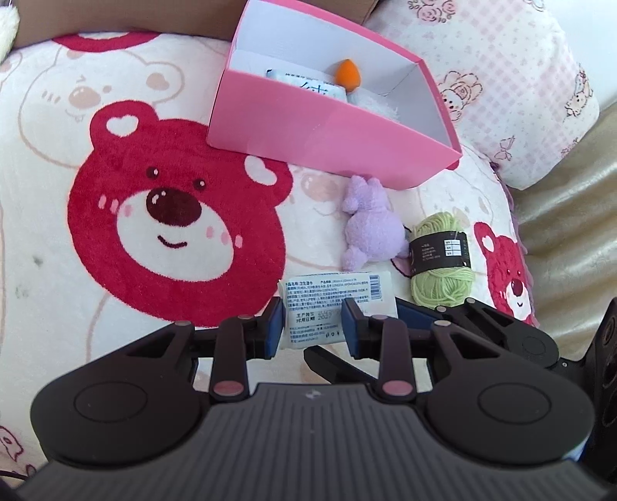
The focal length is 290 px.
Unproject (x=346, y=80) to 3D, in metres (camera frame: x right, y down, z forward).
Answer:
(0.054, -0.237, 0.387)

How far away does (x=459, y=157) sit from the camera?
0.31 meters

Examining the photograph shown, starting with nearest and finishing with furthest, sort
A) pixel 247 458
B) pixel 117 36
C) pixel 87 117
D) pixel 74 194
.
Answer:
pixel 247 458, pixel 74 194, pixel 87 117, pixel 117 36

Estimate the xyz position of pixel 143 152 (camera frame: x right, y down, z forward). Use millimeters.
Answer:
(-171, -87, 249)

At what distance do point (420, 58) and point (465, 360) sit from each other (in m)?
0.46

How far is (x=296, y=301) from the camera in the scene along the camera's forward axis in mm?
149

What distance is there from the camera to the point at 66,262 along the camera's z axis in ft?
0.59

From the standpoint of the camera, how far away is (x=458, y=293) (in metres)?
0.28

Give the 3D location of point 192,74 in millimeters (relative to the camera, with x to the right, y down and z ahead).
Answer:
(-153, -211, 306)

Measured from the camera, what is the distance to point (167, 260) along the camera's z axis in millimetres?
228

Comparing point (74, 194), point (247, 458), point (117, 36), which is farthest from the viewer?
point (117, 36)

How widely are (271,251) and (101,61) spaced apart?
13.72 inches

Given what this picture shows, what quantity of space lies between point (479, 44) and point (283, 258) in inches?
18.64

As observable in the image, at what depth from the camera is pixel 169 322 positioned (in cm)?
20.9

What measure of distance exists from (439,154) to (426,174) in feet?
0.14

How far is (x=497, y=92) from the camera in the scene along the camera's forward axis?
421mm

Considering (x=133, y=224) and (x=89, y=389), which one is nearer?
(x=89, y=389)

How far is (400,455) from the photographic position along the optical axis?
40mm

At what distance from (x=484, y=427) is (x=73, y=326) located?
263mm

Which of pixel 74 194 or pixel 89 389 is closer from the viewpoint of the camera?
pixel 89 389

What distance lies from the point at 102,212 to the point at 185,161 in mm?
100

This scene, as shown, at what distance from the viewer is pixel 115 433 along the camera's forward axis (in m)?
0.04

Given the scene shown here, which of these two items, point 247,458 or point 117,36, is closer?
point 247,458
